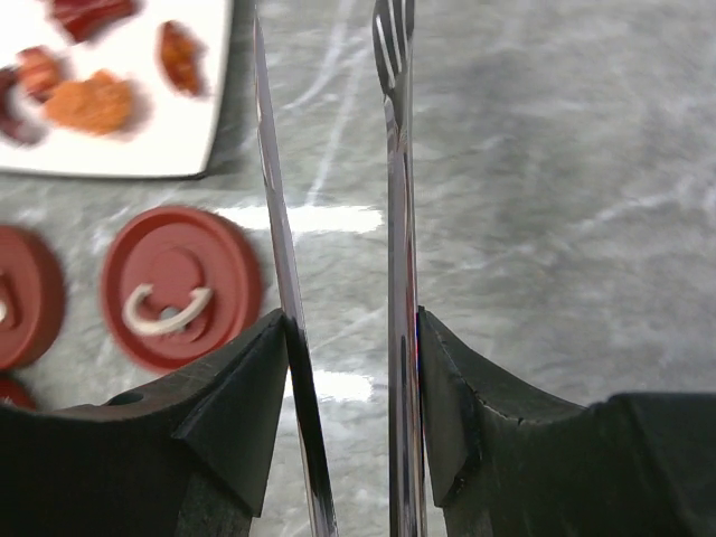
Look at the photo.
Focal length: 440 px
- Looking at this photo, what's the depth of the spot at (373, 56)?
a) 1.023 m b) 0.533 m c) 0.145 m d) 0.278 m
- d) 0.278 m
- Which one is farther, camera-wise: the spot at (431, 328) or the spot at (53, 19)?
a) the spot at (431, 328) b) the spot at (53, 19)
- b) the spot at (53, 19)
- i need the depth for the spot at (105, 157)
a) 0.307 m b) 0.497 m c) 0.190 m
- a) 0.307 m
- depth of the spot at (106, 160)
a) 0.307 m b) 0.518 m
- a) 0.307 m
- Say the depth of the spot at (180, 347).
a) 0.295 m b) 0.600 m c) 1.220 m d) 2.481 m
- a) 0.295 m
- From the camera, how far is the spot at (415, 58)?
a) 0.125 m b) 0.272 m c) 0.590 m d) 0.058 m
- b) 0.272 m
